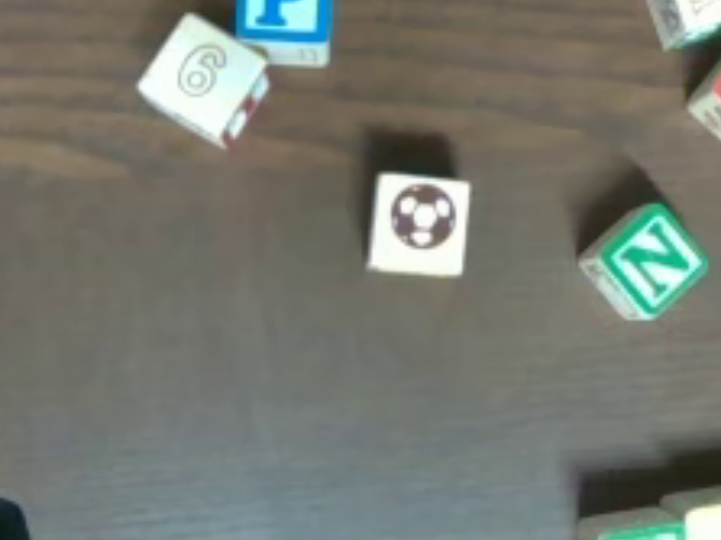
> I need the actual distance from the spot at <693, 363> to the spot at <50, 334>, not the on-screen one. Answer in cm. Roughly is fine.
I'd say 22 cm.
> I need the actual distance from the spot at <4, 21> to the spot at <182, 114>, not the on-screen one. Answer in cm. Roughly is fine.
I'd say 8 cm.
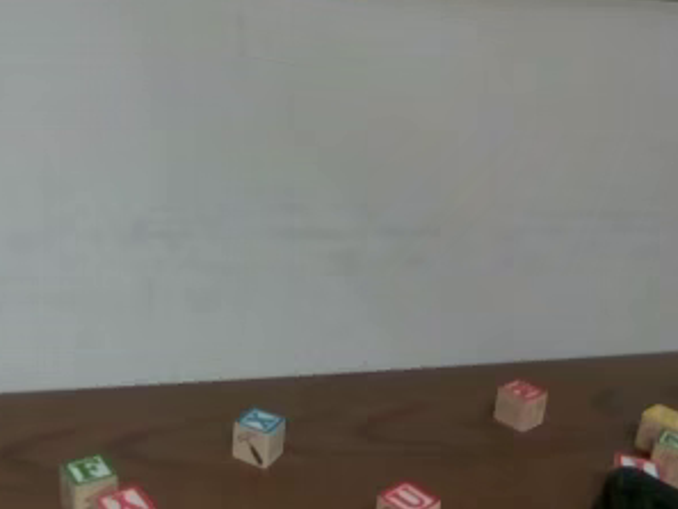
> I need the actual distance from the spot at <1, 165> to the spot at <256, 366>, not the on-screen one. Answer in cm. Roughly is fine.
I'd say 29 cm.
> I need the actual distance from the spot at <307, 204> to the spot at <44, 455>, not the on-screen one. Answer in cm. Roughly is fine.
I'd say 30 cm.
